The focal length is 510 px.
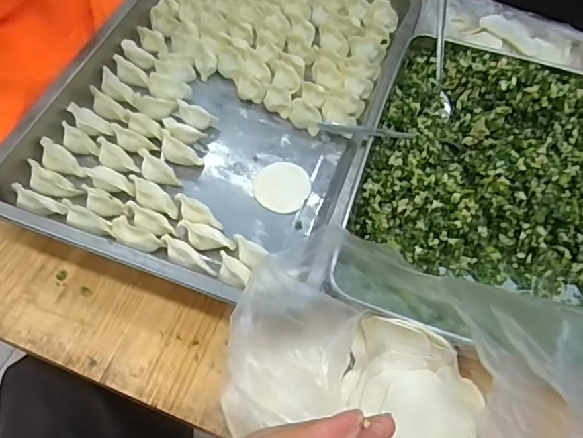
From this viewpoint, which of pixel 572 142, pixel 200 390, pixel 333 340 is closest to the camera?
pixel 333 340

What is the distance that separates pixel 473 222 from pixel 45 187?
411 mm

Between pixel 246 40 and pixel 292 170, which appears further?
pixel 246 40

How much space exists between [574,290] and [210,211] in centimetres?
35.1

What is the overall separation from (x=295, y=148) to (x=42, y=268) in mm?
280

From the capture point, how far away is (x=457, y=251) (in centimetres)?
48.4

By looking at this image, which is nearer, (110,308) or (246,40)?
(110,308)

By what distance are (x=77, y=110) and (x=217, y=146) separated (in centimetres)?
15.1

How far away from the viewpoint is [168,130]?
0.525 meters

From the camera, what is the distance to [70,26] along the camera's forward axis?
0.624 metres

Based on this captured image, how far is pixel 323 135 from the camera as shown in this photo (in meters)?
0.564

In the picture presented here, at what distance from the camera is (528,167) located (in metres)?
0.488

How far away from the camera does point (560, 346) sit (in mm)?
263

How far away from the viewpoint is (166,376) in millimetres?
426

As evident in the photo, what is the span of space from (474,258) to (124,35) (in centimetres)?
46.0

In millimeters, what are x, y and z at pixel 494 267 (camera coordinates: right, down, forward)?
(192, 46, 488)

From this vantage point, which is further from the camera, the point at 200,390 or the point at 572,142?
the point at 572,142

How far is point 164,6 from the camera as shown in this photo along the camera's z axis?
24.45 inches

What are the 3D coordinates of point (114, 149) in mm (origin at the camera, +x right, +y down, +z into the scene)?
(-179, -70, 509)

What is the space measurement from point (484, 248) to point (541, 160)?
100 millimetres

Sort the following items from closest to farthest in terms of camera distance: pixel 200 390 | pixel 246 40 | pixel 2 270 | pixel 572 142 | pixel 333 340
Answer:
pixel 333 340
pixel 200 390
pixel 2 270
pixel 572 142
pixel 246 40

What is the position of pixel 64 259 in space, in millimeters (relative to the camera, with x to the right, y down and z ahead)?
(-215, 38, 476)

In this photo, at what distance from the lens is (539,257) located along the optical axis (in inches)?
19.57
